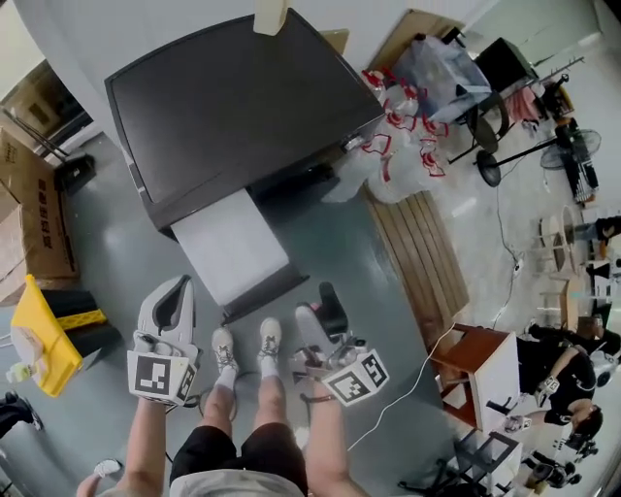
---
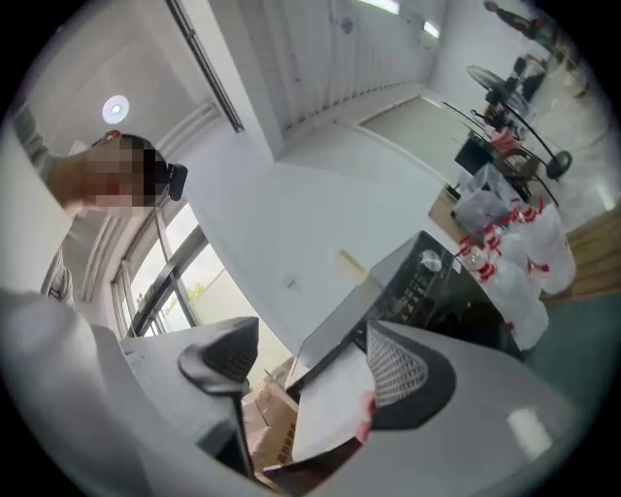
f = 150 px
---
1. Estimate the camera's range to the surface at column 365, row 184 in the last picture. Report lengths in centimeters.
135.6
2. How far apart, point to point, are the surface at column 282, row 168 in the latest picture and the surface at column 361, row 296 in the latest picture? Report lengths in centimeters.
155.6
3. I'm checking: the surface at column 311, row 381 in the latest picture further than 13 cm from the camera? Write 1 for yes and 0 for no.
1
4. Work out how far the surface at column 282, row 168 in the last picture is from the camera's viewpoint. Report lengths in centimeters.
151.5
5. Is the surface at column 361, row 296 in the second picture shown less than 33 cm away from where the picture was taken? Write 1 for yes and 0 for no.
0
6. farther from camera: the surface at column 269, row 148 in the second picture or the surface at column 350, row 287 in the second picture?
surface at column 269, row 148 in the second picture
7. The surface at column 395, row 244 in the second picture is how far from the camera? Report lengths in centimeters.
115.2
